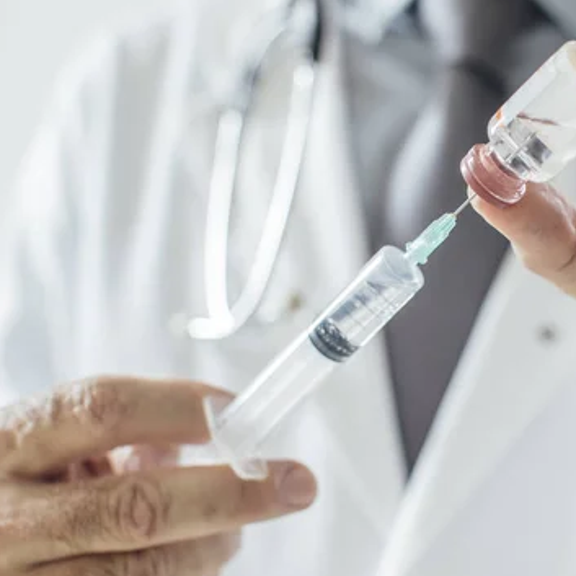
How far away does point (39,294) sit from the point where this was shot?
(a) 35.4 in (b) 24.9 in (c) 50.2 in
(b)
Can you estimate how far point (555,13) is from the syringe at pixel (322,350)?
(a) 2.8 in (b) 4.9 in (c) 8.6 in (d) 15.0 in
(c)
What's the camera depth reading for the syringe at pixel (322,350)?
(a) 18.2 in (b) 67.1 in (c) 28.1 in (d) 43.4 in
(a)
